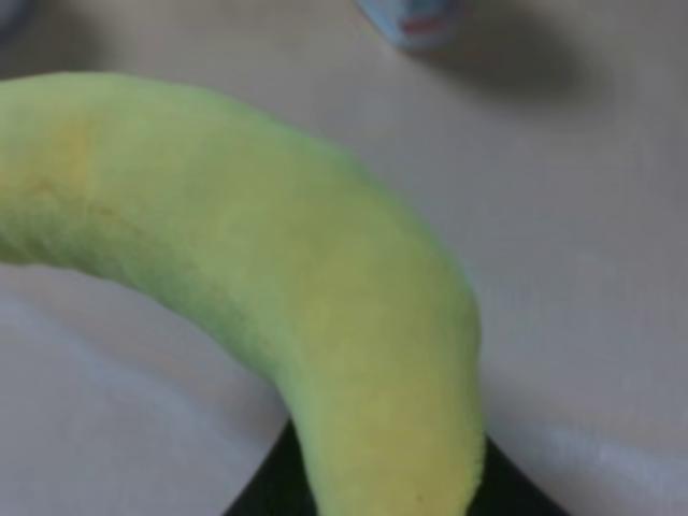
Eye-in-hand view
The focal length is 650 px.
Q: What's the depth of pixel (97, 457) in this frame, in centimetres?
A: 27.2 cm
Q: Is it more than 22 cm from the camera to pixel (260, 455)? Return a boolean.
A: True
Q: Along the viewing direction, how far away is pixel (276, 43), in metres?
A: 0.319 m
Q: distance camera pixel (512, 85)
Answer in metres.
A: 0.316 m
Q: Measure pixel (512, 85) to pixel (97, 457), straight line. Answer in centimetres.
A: 25.0 cm
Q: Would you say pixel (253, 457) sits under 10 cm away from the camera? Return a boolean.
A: False
